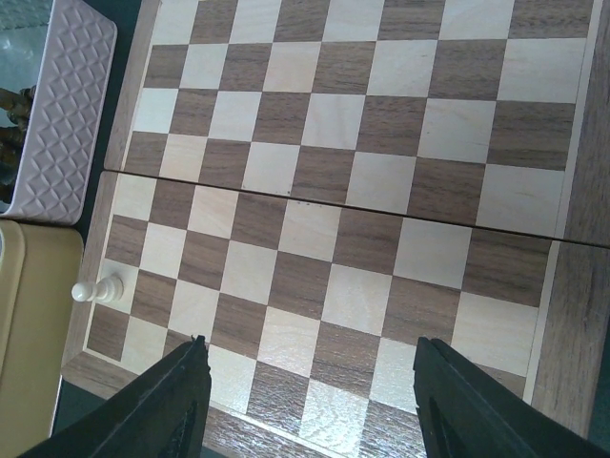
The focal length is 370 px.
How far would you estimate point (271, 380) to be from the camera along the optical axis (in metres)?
0.19

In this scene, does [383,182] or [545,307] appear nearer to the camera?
[545,307]

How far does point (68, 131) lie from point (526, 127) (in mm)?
292

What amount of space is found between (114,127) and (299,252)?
161 mm

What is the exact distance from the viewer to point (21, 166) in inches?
9.68

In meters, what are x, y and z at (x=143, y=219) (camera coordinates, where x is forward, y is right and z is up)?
(0.235, -0.100, 0.006)

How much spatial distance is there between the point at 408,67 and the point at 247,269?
133mm

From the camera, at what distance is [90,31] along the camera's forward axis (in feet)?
0.91

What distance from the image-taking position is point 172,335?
0.718ft

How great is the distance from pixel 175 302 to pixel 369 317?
11.4 cm

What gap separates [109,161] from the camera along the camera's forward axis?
0.25 metres

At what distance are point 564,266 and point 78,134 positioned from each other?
0.32m

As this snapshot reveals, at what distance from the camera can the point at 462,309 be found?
0.16 m

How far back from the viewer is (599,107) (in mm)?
153

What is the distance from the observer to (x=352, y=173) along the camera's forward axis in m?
0.19

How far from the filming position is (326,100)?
19.9cm

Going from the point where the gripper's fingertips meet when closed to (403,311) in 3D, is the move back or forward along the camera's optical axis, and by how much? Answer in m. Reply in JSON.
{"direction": "forward", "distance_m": 0.078}

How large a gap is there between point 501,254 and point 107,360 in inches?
9.23

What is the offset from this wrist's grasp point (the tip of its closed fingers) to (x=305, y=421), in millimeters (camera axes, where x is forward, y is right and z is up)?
(90, -1, -62)

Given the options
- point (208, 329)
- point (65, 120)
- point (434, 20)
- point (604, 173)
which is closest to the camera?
point (604, 173)

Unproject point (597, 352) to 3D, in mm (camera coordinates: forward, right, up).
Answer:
(145, 116, -48)

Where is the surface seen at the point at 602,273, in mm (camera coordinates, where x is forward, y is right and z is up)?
(147, 120, -17)

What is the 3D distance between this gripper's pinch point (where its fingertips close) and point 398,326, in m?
0.09

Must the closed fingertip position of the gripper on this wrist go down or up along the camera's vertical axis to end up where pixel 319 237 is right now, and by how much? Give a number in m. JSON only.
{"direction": "up", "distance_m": 0.030}

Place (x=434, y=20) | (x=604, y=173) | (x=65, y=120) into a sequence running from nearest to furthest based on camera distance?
(x=604, y=173) < (x=434, y=20) < (x=65, y=120)

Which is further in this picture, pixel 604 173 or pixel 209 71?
pixel 209 71

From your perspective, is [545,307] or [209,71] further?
[209,71]
